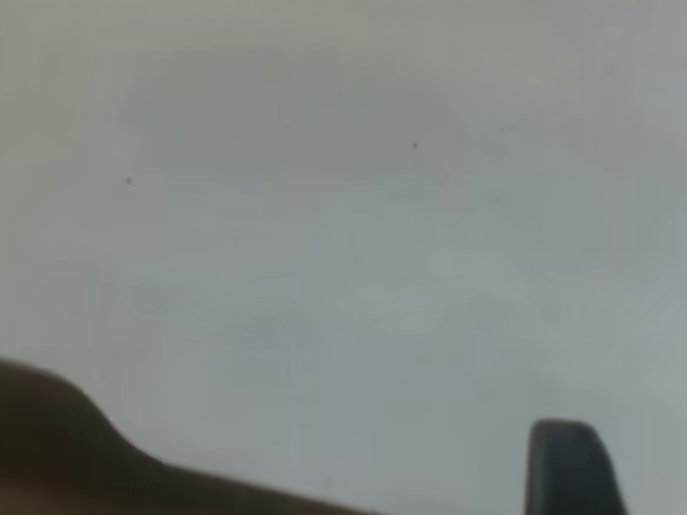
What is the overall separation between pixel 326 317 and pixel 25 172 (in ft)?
0.477

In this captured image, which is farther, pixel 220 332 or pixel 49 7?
pixel 49 7

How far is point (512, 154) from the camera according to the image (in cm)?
43.4

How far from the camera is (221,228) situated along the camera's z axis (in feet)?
1.395

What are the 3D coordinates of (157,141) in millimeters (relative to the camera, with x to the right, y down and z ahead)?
(-81, -51, 437)

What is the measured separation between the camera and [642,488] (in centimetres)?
39.1

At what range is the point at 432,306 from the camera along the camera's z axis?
1.358ft

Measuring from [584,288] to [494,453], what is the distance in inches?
3.12

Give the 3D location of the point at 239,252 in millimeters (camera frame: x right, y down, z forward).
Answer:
(-44, -2, 422)

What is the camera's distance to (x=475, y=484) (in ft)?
1.286

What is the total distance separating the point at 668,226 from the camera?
42.3 centimetres

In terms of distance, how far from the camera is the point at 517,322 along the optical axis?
0.411 meters

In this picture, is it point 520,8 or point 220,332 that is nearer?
point 220,332

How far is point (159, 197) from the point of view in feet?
1.410

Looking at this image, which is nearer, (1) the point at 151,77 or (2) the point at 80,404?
(2) the point at 80,404

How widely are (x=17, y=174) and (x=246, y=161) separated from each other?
0.098 m

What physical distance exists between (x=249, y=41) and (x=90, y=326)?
0.145m

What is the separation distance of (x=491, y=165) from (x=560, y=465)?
0.331m

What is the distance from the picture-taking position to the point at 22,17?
0.456 meters

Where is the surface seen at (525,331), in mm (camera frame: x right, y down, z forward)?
(75, 30, 410)

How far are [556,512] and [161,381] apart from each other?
0.321m
